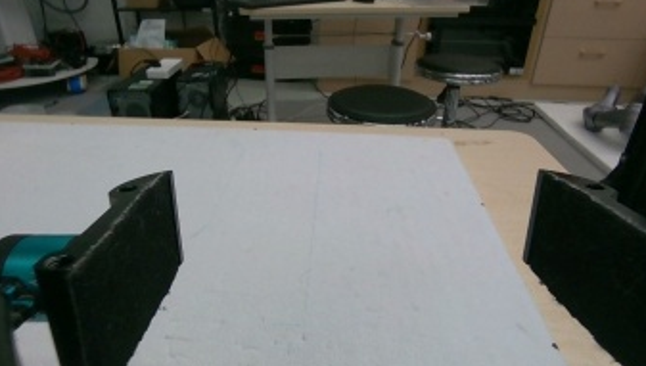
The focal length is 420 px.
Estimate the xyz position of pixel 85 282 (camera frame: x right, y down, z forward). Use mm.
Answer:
(-36, 15, 61)

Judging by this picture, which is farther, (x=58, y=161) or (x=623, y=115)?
(x=623, y=115)

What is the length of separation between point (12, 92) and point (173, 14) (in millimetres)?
1152

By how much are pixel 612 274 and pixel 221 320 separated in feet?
0.571

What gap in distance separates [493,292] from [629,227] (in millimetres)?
169

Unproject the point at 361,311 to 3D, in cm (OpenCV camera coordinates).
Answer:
(1.9, 6.6, 21.5)

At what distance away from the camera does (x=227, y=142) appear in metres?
0.396

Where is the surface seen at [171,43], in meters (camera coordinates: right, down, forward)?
(-0.958, -0.885, 2.578)

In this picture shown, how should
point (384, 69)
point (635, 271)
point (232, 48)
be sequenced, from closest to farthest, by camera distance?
point (635, 271)
point (384, 69)
point (232, 48)

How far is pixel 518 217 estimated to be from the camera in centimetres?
32.4

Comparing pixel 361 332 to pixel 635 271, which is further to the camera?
pixel 361 332

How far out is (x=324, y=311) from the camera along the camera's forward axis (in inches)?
8.44

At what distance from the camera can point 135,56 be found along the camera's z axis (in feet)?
7.980

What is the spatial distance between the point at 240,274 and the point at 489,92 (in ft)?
8.739

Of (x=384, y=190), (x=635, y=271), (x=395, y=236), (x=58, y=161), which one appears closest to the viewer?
(x=635, y=271)

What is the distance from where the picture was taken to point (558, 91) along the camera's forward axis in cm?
254.1

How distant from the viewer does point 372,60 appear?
1.880 m

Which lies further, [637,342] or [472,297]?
[472,297]

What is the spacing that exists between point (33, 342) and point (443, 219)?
9.70 inches

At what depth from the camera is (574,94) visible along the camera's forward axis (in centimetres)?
254.3

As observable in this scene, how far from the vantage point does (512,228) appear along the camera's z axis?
310mm

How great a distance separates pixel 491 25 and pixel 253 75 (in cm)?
154.2

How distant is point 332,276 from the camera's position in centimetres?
23.7
